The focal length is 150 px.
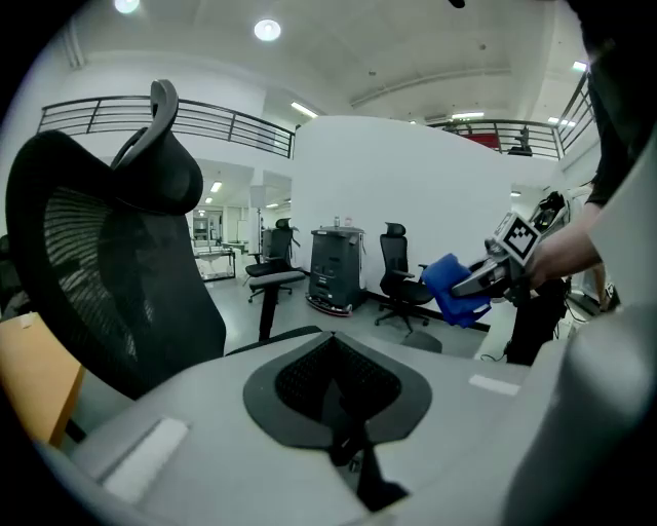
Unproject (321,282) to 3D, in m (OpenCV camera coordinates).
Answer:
(-0.111, 0.305, 1.896)

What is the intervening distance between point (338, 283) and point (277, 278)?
3.963 ft

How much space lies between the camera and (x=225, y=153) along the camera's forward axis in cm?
235.5

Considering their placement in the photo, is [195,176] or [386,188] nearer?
[195,176]

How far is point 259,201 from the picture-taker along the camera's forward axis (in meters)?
2.47

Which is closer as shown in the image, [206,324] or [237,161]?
[206,324]

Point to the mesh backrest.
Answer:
[104,268]

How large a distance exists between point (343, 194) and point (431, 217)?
4.744 ft

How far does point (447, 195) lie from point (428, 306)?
1.41 meters

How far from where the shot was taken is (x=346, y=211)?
2509 millimetres

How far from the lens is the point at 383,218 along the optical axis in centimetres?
209.9

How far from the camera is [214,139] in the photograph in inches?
83.89

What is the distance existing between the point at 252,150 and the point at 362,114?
4.07 meters

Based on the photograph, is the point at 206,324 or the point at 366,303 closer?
the point at 206,324

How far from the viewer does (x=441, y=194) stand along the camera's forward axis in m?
1.54

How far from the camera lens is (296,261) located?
10.322 ft

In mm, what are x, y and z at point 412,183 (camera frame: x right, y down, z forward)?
(1059, -965, 1767)

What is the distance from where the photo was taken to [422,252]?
5.862 ft
